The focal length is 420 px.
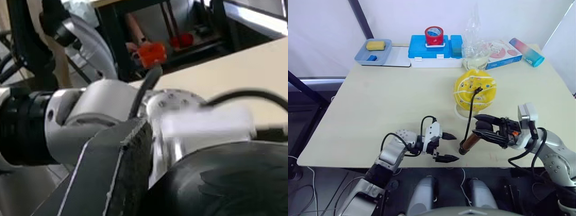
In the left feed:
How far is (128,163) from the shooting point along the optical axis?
79mm

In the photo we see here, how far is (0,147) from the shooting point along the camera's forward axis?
1.131 feet

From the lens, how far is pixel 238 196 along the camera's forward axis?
0.241ft

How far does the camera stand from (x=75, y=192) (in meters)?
0.068

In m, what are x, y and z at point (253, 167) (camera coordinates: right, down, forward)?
(0.021, 0.011, 0.078)

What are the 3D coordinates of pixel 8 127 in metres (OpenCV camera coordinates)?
(-0.105, 0.015, 0.342)

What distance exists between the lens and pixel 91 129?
0.315 meters

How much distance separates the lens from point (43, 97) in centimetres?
34.6

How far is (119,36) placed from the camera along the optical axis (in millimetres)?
1357

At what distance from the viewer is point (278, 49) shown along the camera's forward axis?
697 mm

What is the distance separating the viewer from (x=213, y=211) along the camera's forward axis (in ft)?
0.237

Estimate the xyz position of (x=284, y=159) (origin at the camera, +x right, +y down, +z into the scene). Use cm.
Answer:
(2.7, 1.0, 8.0)
